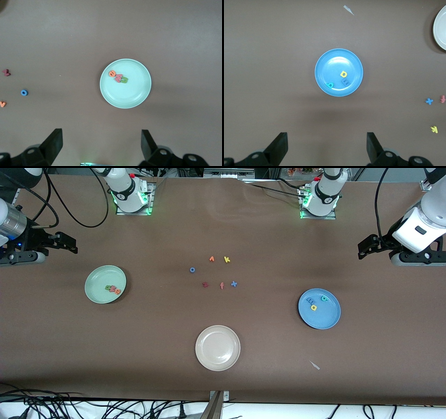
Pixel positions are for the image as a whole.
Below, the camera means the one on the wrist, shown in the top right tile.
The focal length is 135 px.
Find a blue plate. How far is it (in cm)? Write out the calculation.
Pixel: (324, 62)
Opposite edges: (314, 72), (363, 72)
Size in the image = 363 − 314 = 49 px
Real size ≈ 19.9 cm
Depth = focal length × real size / size in the image = 135 × 19.9 / 49 = 54.8 cm
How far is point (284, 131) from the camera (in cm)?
61.2
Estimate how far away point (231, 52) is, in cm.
56.9
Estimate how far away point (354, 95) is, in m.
0.585
